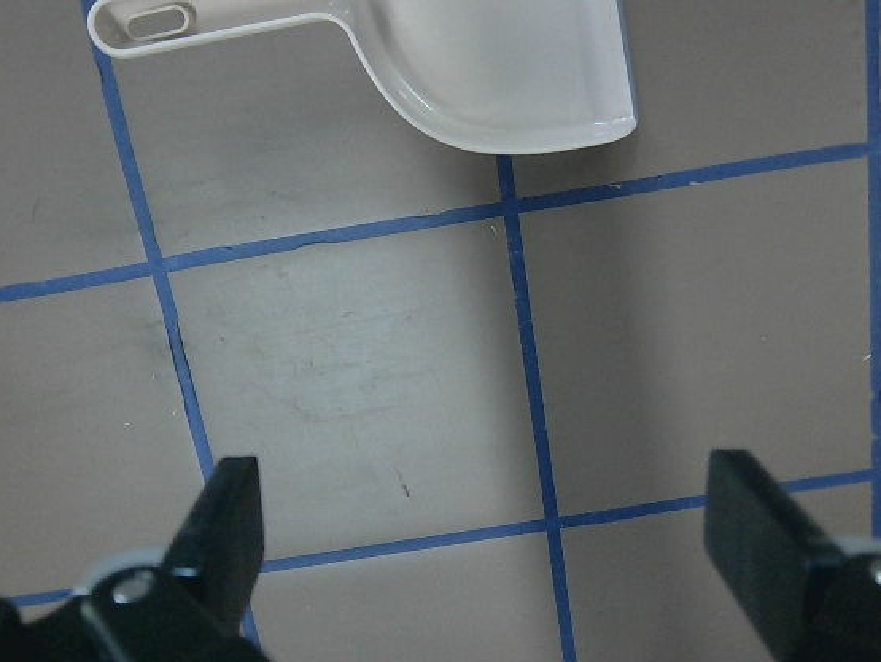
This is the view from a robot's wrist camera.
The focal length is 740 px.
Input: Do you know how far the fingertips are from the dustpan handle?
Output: 12.4 inches, roughly.
